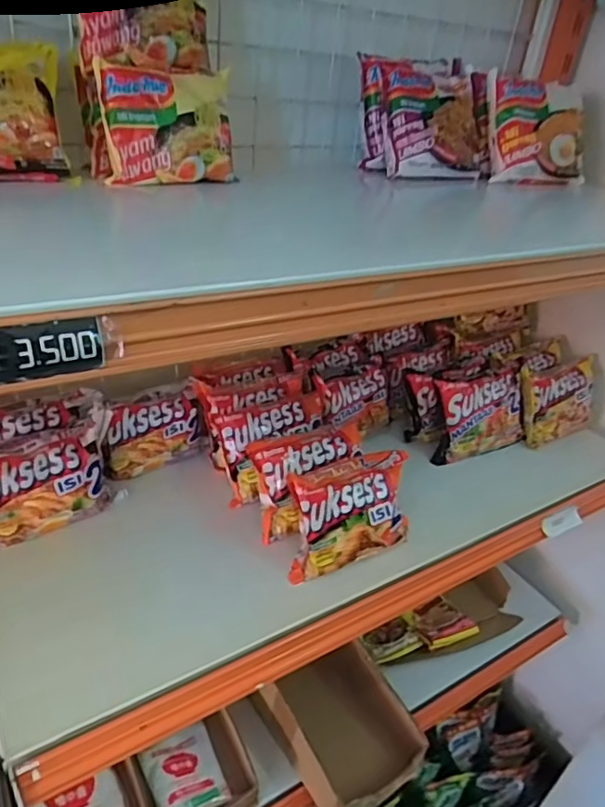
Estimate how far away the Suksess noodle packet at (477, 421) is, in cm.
84.7
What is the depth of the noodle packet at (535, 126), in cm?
78.4
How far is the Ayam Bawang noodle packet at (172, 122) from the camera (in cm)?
54.5
